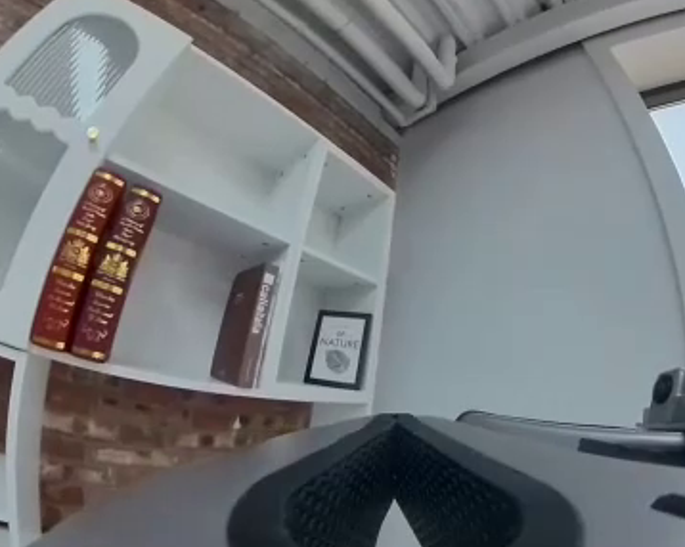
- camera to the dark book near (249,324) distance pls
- 21 inches
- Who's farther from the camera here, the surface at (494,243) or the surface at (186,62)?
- The surface at (494,243)
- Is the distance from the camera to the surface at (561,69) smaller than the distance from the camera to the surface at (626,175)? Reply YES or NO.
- NO
